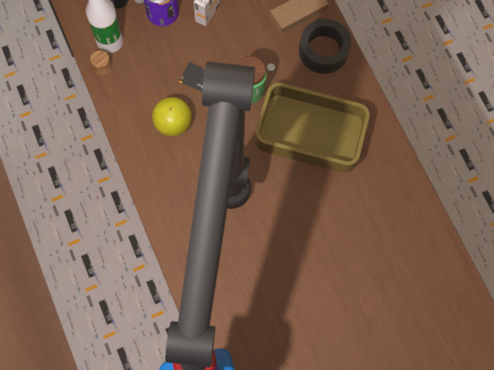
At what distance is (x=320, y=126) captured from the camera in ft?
5.641

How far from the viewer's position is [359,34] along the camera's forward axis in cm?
260.4

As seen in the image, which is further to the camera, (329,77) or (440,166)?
(440,166)

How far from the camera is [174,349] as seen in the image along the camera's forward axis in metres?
1.162

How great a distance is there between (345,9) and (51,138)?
41.57 inches

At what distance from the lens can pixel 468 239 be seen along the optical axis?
7.879 feet

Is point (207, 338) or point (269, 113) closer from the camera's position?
point (207, 338)

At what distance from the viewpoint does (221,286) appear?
1613mm

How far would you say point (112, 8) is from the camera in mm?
1635

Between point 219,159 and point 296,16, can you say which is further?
point 296,16

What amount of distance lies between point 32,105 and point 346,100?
1219 mm

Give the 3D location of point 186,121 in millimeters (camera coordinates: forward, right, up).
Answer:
(1658, -128, 135)

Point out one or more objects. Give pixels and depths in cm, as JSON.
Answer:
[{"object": "bin", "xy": [312, 127], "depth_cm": 171.8}, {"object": "cylinder", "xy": [100, 62], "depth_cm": 171.2}]

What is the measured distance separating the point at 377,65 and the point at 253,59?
101.7 cm

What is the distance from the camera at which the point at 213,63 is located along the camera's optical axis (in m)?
1.092

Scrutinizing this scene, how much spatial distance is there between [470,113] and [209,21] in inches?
43.20

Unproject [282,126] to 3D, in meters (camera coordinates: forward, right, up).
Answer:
(1.718, 0.079, 0.129)

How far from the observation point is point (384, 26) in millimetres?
2614
